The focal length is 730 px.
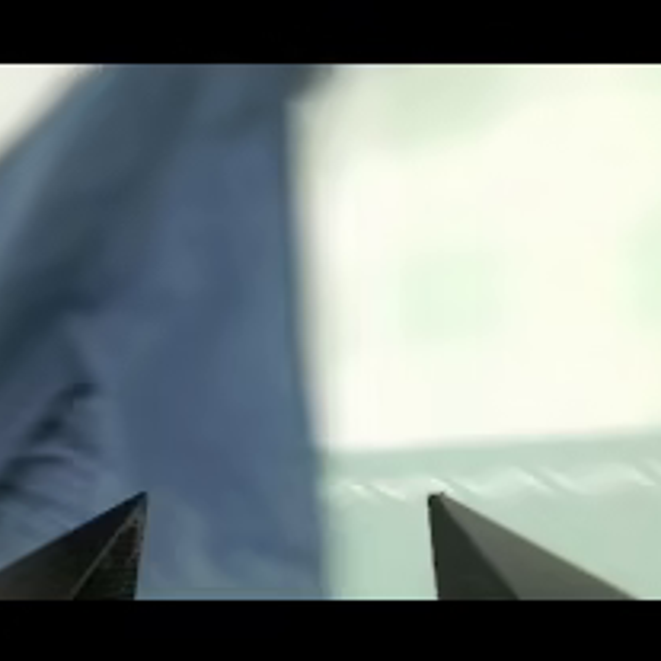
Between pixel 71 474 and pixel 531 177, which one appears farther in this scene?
pixel 71 474

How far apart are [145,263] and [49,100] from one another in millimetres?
86

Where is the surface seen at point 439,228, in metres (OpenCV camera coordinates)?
(0.041, -0.038, 0.282)

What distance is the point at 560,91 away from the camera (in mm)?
255

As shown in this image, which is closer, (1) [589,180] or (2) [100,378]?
(1) [589,180]

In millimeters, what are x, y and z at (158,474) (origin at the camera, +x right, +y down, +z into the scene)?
(-87, 73, 363)

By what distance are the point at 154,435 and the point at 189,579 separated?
80 millimetres

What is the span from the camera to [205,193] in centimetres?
31.6

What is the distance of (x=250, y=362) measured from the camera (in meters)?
0.325

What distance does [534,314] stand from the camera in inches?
10.85

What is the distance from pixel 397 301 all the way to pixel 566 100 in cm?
9.2

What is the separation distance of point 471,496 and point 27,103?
26.9cm

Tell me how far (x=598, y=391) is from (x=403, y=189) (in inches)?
4.07

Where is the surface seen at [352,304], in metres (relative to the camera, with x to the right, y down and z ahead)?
(0.009, -0.010, 0.303)

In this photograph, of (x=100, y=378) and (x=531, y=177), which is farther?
(x=100, y=378)

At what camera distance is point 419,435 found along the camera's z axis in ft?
1.000

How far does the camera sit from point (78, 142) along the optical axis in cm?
33.5

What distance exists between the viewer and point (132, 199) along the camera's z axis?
332 millimetres

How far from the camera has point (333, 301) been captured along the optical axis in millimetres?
306

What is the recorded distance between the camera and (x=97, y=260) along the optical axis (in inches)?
13.78

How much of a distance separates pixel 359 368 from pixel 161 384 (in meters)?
0.103
